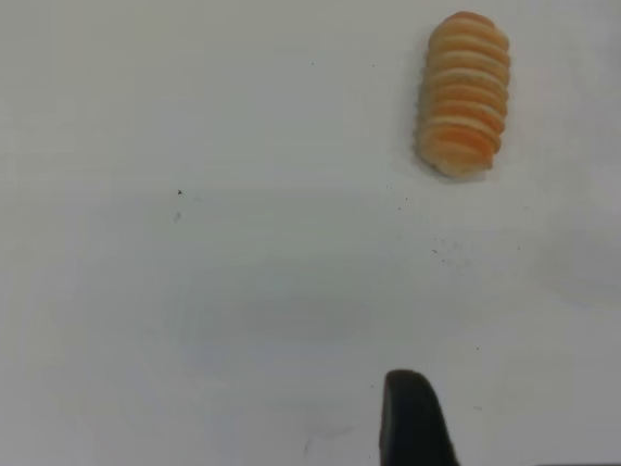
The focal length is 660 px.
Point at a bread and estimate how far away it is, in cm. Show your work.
Pixel: (463, 109)
Edge pixels: (421, 90), (507, 98)
Apparent span = sqrt((507 - 421)^2 + (98 - 90)^2) = 86 px
True span ≈ 6.4 cm
Depth = focal length * true span / apparent span = 660 * 6.4 / 86 = 49.1 cm
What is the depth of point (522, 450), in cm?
42.1
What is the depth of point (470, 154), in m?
0.49
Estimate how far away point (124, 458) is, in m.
0.42
